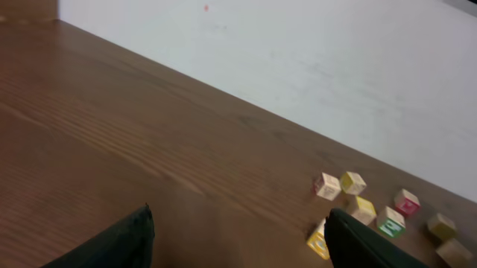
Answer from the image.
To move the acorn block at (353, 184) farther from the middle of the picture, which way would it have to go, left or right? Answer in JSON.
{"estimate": "right"}
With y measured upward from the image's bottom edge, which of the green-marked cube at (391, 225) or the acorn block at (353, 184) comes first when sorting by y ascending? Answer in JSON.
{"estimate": "the green-marked cube"}
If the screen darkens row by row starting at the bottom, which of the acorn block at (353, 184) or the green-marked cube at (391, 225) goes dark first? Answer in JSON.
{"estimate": "the green-marked cube"}
